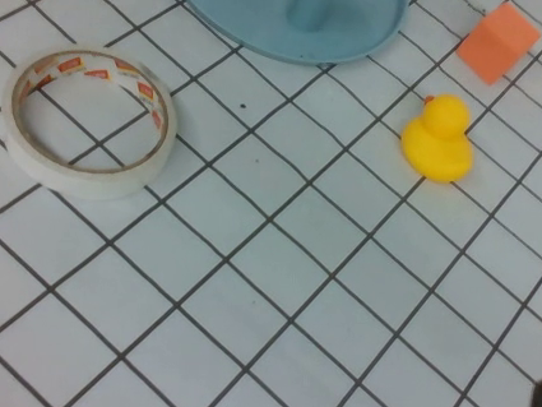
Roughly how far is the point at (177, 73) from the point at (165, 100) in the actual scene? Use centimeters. 4.5 centimeters
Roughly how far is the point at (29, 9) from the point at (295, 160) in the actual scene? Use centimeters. 18.2 centimeters
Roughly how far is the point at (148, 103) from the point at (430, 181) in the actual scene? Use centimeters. 19.2 centimeters
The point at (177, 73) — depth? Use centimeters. 48.1 centimeters
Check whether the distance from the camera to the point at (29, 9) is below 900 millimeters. yes
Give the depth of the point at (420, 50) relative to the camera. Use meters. 0.578 meters
